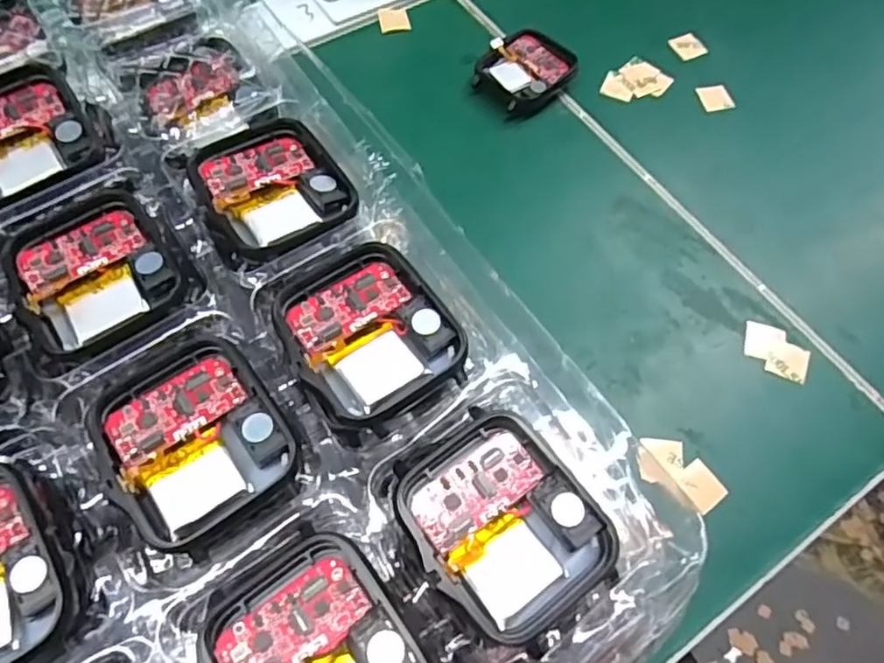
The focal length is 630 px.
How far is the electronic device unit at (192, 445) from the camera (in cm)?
14.4
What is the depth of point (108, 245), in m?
0.16
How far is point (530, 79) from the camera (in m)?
0.29
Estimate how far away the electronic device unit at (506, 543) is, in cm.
14.0
